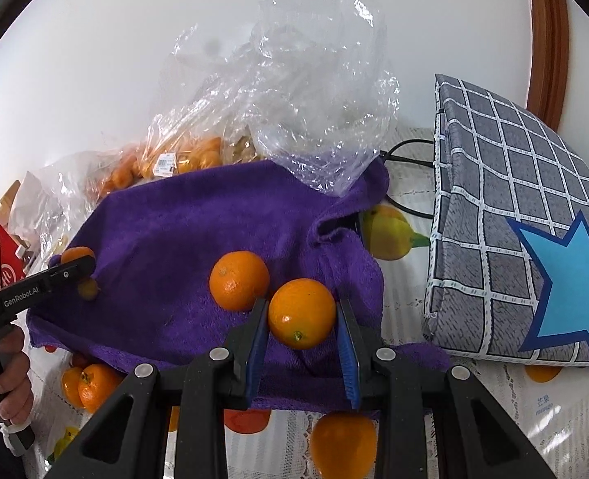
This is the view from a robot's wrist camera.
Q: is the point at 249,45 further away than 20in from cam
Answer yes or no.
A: no
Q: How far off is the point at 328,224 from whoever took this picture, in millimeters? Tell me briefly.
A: From where the picture was taken, the point at 328,224 is about 161mm away.
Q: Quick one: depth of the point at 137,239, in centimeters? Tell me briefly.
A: The range from the camera to the point at 137,239 is 24.9cm.
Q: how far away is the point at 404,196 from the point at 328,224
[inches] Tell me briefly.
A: From the point at 328,224 to the point at 404,196 it is 4.5in.
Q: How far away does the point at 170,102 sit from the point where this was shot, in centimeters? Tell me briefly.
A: Relative to the camera, the point at 170,102 sits at a depth of 34.2cm.
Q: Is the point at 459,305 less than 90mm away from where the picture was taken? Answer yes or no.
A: no
